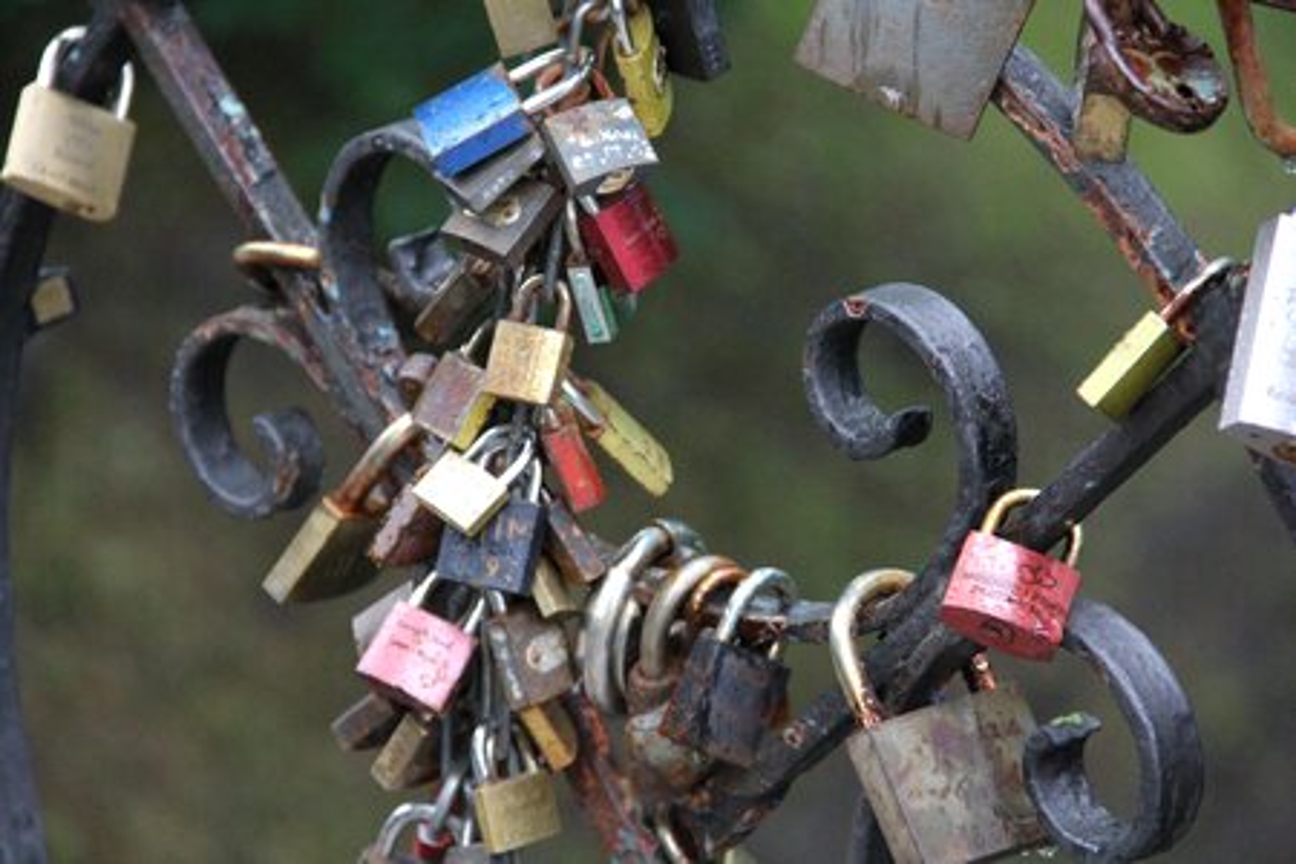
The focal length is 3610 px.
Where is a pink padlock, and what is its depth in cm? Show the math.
Location: (421, 652)
Edges: (387, 695), (479, 600)
Size in the image = √((479 − 387)² + (695 − 600)²) = 132 px
True size ≈ 4.5 cm
Depth = focal length × true size ÷ size in the image = 3610 × 4.5 ÷ 132 = 123.1 cm
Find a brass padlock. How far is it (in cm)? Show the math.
Location: (338, 528)
Edges: (295, 600), (407, 416)
Size in the image = √((407 − 295)² + (600 − 416)²) = 215 px
True size ≈ 7.8 cm
Depth = focal length × true size ÷ size in the image = 3610 × 7.8 ÷ 215 = 131.0 cm
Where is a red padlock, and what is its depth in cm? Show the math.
Location: (1012, 588)
Edges: (1000, 499), (1023, 658)
Size in the image = √((1023 − 1000)² + (658 − 499)²) = 161 px
True size ≈ 4.8 cm
Depth = focal length × true size ÷ size in the image = 3610 × 4.8 ÷ 161 = 107.6 cm
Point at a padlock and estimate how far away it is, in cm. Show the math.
Location: (658, 686)
Edges: (649, 807), (681, 565)
Size in the image = √((681 − 649)² + (807 − 565)²) = 244 px
True size ≈ 8.1 cm
Depth = focal length × true size ÷ size in the image = 3610 × 8.1 ÷ 244 = 119.8 cm
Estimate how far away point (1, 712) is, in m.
1.470
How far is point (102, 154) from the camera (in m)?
1.410
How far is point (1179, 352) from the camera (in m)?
1.044
